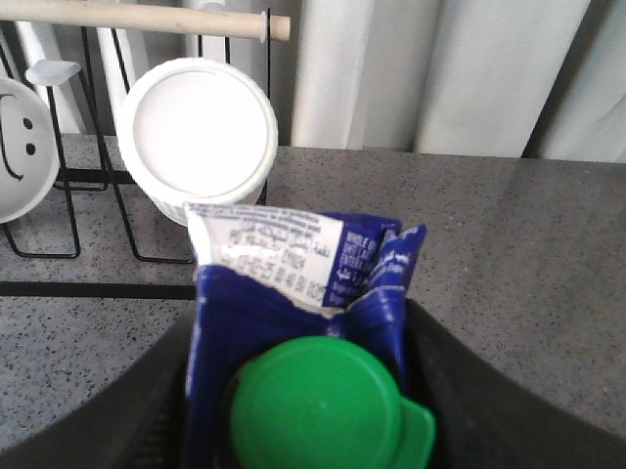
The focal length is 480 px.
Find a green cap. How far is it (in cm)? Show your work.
Position in the image: (318, 405)
Endpoints: (233, 403), (414, 403)
Apparent size = 414 - 233 = 181 px
Physical size ~ 3.1 cm
Depth = focal length * physical size / apparent size = 480 * 3.1 / 181 = 8.2 cm
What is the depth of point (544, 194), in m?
0.465
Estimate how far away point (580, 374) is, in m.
0.318
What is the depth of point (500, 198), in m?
0.456
